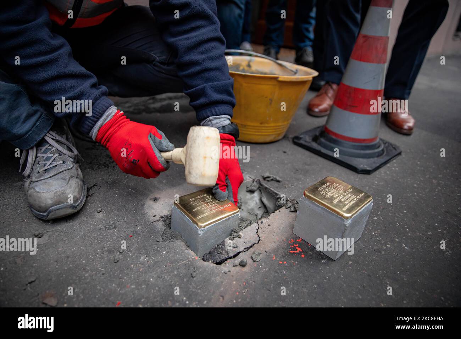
**Which is the more distant of the grey sneaker at (53, 175) and the yellow plastic bucket?**
The yellow plastic bucket

**what is distance of the red work glove at (134, 146) to the camera**
Approx. 65.4 centimeters

**Compute the depth of the engraved brass plate at (338, 197) in camera coordinates.**
Approx. 65.0 centimeters

